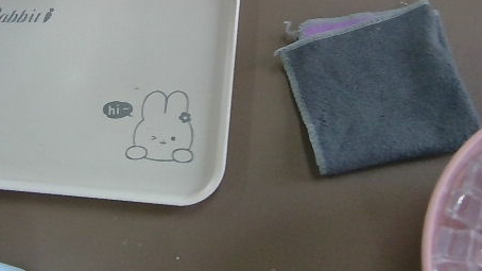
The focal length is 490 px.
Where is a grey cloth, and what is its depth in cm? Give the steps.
Position in the image: (382, 96)
Edges: (301, 115), (453, 59)
Size in pixels = sqrt((453 - 301)^2 + (115 - 59)^2) = 162 px
True size ≈ 12.5 cm
Distance = focal length * true size / size in pixels = 490 * 12.5 / 162 = 37.8 cm
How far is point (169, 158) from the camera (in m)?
0.418
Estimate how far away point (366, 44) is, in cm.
40.7
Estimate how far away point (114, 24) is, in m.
0.478
